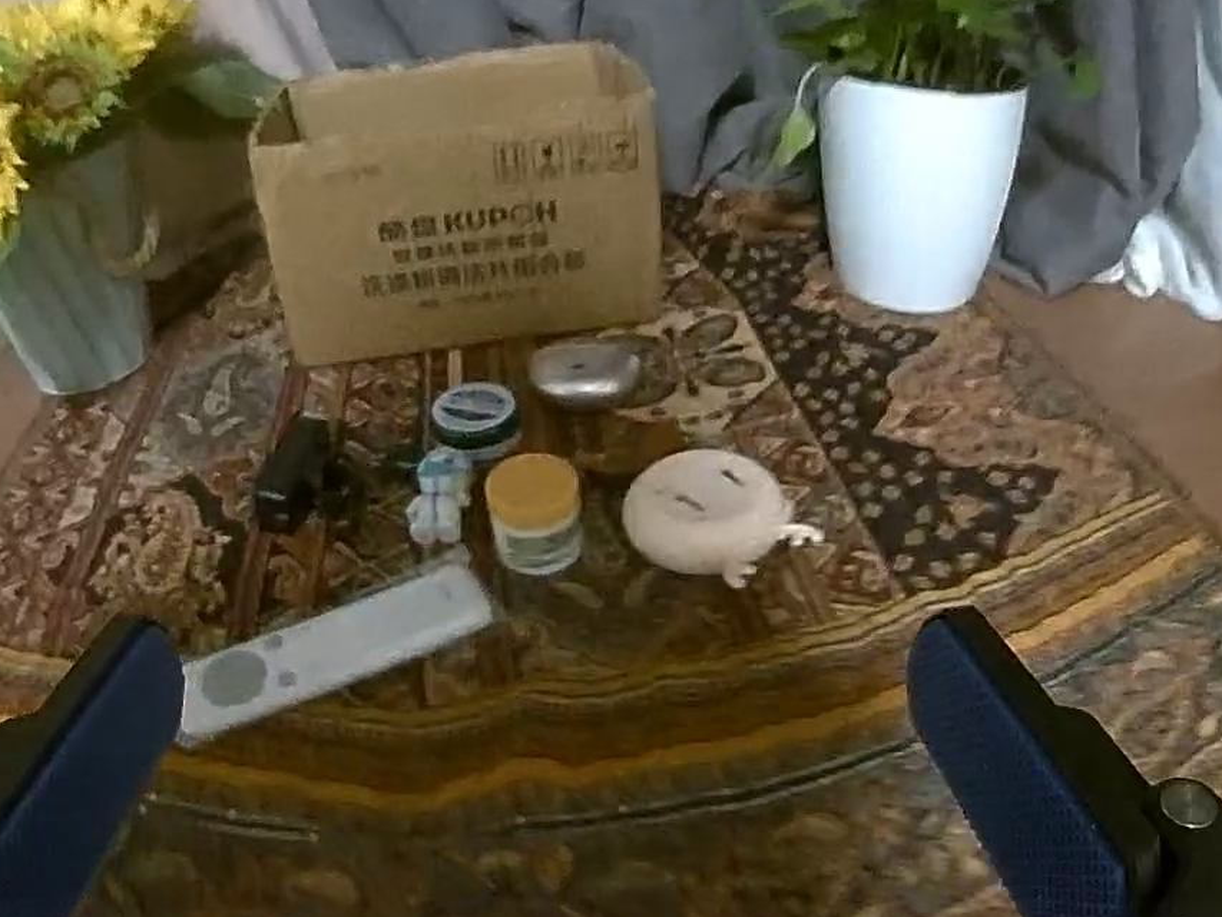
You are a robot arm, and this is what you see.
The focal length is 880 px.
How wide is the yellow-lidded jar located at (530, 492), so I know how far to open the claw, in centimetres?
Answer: About 3.9 cm
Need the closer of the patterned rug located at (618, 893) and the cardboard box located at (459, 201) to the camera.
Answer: The patterned rug
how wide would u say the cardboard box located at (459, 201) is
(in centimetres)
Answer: About 22.6 cm
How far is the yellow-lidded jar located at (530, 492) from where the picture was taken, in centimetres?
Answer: About 37.7 cm
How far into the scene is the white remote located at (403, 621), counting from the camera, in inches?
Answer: About 13.8 in
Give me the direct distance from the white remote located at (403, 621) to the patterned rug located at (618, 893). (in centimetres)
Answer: About 14.5 cm
